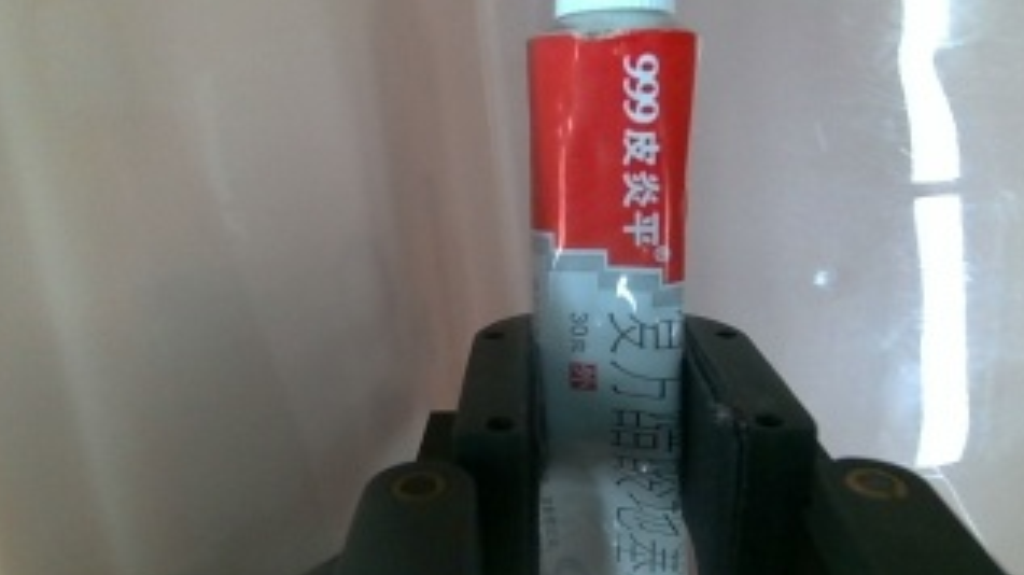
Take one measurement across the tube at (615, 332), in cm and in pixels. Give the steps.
Real size ≈ 1.9 cm
Edge pixels: (537, 332), (679, 332)
Size in the image = 679 - 537 = 142 px
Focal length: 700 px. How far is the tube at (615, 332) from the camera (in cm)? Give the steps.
Depth = focal length × real size / size in the image = 700 × 1.9 / 142 = 9.4 cm
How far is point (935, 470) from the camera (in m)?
0.156
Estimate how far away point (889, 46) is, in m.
0.142
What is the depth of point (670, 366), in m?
0.093
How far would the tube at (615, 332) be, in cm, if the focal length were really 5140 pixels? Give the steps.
Depth = focal length × real size / size in the image = 5140 × 1.9 / 142 = 68.8 cm
